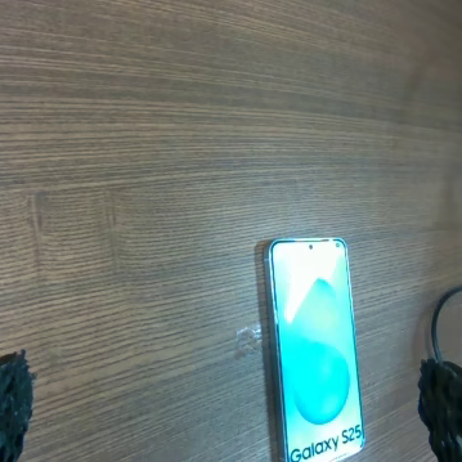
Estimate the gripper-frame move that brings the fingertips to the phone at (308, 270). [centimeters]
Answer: Right by 4.9cm; down by 7.3cm; forward by 16.6cm
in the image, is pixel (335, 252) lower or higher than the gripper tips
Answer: Higher
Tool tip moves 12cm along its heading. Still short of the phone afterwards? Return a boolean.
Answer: True
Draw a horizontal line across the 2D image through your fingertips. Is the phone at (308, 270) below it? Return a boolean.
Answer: False
